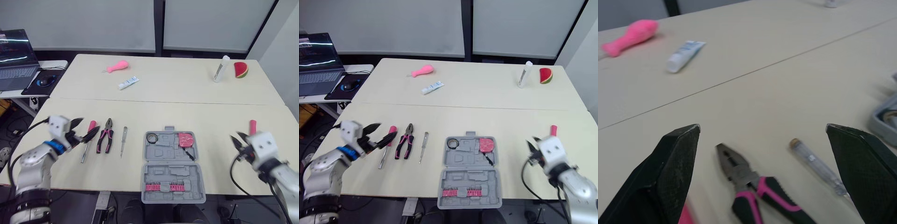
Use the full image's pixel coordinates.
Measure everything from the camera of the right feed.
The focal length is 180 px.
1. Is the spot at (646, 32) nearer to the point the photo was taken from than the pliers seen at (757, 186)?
no
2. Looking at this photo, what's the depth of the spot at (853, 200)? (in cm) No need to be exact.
Its depth is about 8 centimeters.
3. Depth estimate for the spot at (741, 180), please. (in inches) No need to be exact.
Approximately 7 inches.
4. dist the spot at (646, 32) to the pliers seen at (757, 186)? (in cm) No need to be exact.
Roughly 42 centimeters.
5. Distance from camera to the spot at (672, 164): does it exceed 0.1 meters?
no
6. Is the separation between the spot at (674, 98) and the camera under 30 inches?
yes
